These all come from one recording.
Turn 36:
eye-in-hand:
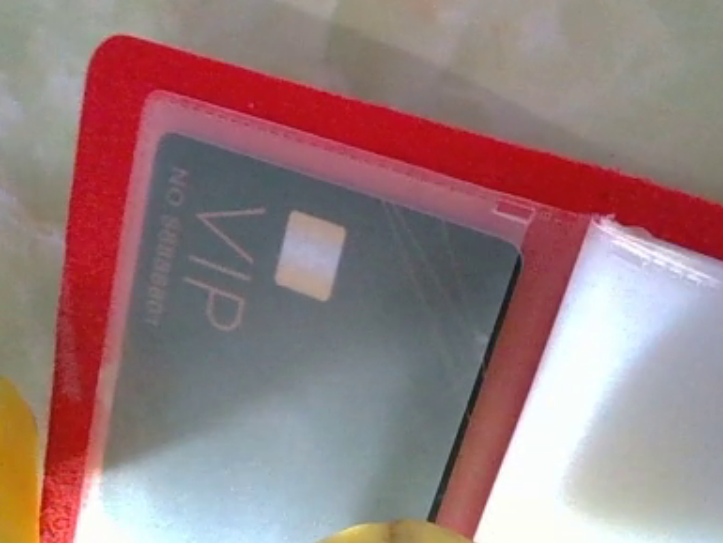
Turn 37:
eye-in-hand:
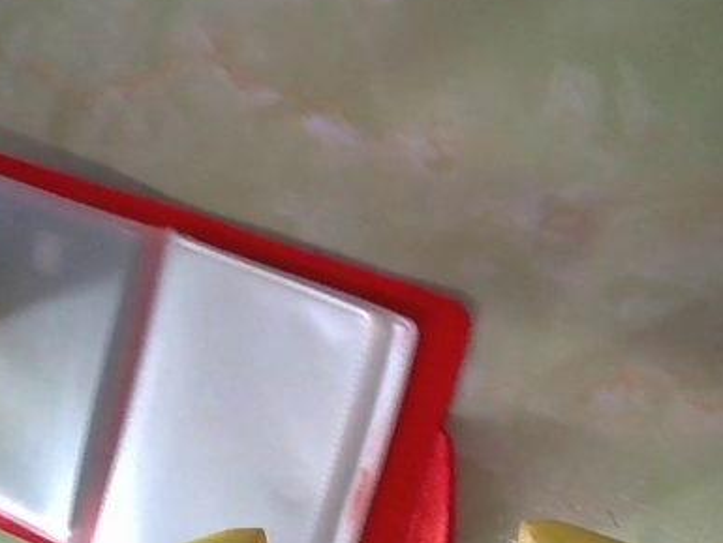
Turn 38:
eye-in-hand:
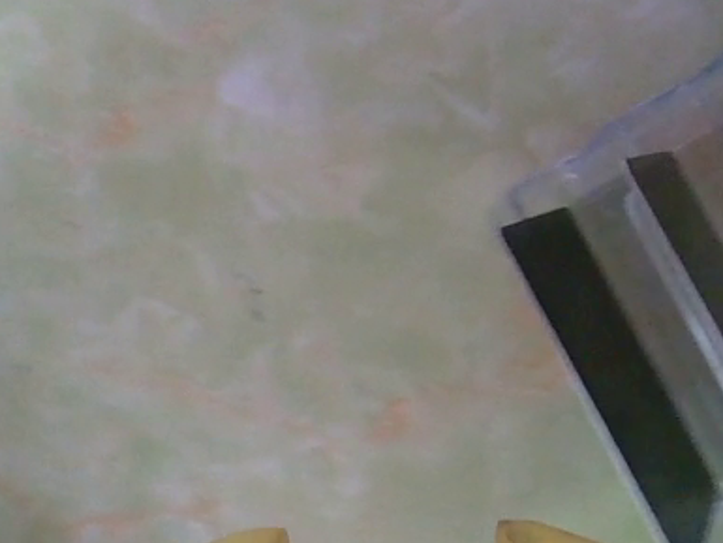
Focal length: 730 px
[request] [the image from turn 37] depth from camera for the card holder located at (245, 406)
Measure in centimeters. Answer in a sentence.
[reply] The card holder located at (245, 406) sits 19.0 cm from the camera.
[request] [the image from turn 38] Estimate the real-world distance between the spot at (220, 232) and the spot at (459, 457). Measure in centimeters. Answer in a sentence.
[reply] A straight line from the spot at (220, 232) to the spot at (459, 457) would be 9.6 cm long.
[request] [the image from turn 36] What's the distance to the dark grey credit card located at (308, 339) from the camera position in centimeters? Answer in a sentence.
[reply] The dark grey credit card located at (308, 339) is at a depth of 10.1 cm.
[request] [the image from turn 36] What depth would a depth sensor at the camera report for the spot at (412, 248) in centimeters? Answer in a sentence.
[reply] The spot at (412, 248) sits 9.5 cm from the camera.
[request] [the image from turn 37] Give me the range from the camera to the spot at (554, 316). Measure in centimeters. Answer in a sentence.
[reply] The camera sees the spot at (554, 316) at a depth of 16.2 cm.
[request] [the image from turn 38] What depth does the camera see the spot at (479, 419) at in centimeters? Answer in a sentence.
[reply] From where the picture was taken, the spot at (479, 419) is about 20.6 cm away.
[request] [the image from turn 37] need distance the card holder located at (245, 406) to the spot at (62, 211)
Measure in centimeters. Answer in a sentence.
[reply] The card holder located at (245, 406) and the spot at (62, 211) sit about 7.4 cm from each other.
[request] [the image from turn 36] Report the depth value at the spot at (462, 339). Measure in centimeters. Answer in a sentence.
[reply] The spot at (462, 339) has a depth from the camera of 9.6 cm.
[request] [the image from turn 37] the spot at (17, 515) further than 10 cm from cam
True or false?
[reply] True.
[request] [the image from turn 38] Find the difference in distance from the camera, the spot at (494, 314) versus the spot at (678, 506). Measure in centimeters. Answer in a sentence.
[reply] How much farther the spot at (494, 314) is than the spot at (678, 506) from the camera: 3.4 cm.
